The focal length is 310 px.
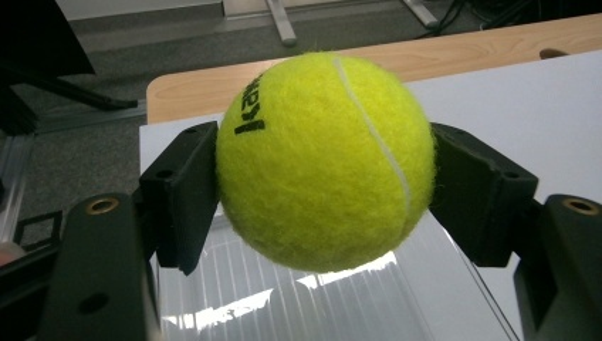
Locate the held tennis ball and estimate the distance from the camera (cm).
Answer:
[325,161], 7.4 cm

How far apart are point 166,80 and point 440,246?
0.349 m

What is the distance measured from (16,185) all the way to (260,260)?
1191 mm

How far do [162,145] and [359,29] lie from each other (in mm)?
1649

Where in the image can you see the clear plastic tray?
(341, 301)

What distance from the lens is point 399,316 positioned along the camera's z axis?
210 mm

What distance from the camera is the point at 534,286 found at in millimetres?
69

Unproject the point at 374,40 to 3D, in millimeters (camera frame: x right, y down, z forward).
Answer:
(388, -691, 1630)

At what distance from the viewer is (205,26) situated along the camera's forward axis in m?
1.605

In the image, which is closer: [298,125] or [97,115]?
[298,125]

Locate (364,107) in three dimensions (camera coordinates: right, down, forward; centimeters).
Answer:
(1.6, -1.6, 7.6)

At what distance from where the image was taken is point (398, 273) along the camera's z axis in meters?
0.227

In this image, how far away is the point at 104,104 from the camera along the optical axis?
1179mm

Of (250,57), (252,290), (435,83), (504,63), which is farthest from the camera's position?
(250,57)

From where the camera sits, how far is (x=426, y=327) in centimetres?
20.7

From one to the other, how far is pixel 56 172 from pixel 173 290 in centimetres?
114.3

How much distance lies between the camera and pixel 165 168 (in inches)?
3.08

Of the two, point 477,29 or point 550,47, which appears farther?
point 477,29

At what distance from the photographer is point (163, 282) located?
0.212 metres
